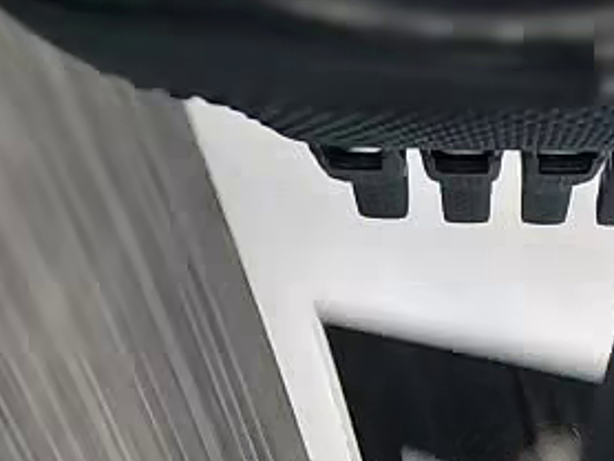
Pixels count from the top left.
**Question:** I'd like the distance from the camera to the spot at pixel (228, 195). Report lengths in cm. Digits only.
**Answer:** 69.9

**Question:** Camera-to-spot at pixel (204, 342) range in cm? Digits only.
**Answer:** 80.8

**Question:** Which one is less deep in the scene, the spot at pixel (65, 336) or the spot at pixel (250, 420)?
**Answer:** spot at pixel (65, 336)

